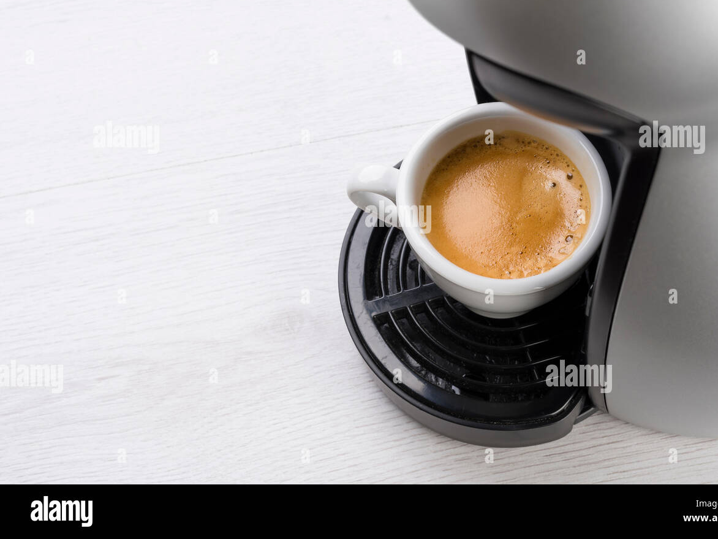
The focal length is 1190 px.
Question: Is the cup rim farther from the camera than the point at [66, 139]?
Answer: no

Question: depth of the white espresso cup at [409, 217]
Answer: That's 44.0 centimetres.

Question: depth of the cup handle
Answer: 44.7 centimetres or so.

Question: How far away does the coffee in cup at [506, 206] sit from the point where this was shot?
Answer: Approximately 45.7 centimetres.

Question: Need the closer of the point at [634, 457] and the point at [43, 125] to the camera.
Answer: Going with the point at [634, 457].

